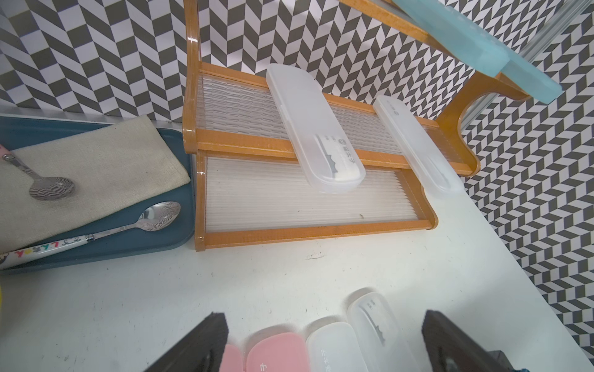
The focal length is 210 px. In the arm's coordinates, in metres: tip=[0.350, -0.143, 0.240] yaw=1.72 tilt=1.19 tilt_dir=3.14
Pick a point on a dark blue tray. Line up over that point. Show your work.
Dark blue tray: pixel (178, 230)
Spot straight below the gripper: (251, 357)
Error right in the picture: about -0.129 m
Error up in the picture: about 0.135 m
Picture right, in the arm's axes = (cos(yaw), sin(yaw)) = (cos(1.72), sin(1.72)) = (-0.149, 0.989)
Picture up, in the arm's axes = (-sin(yaw), cos(yaw)) = (-0.989, -0.149)
Move = error right * picture right + error up * picture up = -0.129 * (-0.149, 0.989) + 0.135 * (-0.989, -0.149) = (-0.114, -0.148) m
Goal = tip + move = (0.350, -0.143) + (-0.114, -0.148) = (0.236, -0.291) m
Distance to move = sqrt((-0.114)^2 + (-0.148)^2) = 0.187 m
Already lined up (within 0.02 m)? 0.187 >= 0.02, so no
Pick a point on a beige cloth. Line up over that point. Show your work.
Beige cloth: pixel (122, 167)
Spot straight below the gripper: (251, 357)
Error right in the picture: about -0.229 m
Error up in the picture: about 0.207 m
Picture right, in the arm's axes = (cos(yaw), sin(yaw)) = (cos(1.72), sin(1.72)) = (-0.149, 0.989)
Picture up, in the arm's axes = (-sin(yaw), cos(yaw)) = (-0.989, -0.149)
Move = error right * picture right + error up * picture up = -0.229 * (-0.149, 0.989) + 0.207 * (-0.989, -0.149) = (-0.171, -0.257) m
Goal = tip + move = (0.350, -0.143) + (-0.171, -0.257) = (0.179, -0.400) m
Distance to move = sqrt((-0.171)^2 + (-0.257)^2) = 0.309 m
Already lined up (within 0.02 m)? 0.309 >= 0.02, so no
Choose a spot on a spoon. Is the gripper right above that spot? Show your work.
Spoon: pixel (159, 214)
Spot straight below the gripper: (251, 357)
Error right in the picture: about -0.155 m
Error up in the picture: about 0.146 m
Picture right, in the arm's axes = (cos(yaw), sin(yaw)) = (cos(1.72), sin(1.72)) = (-0.149, 0.989)
Picture up, in the arm's axes = (-sin(yaw), cos(yaw)) = (-0.989, -0.149)
Move = error right * picture right + error up * picture up = -0.155 * (-0.149, 0.989) + 0.146 * (-0.989, -0.149) = (-0.121, -0.175) m
Goal = tip + move = (0.350, -0.143) + (-0.121, -0.175) = (0.229, -0.318) m
Distance to move = sqrt((-0.121)^2 + (-0.175)^2) = 0.213 m
Lined up (within 0.02 m)? 0.213 >= 0.02, so no
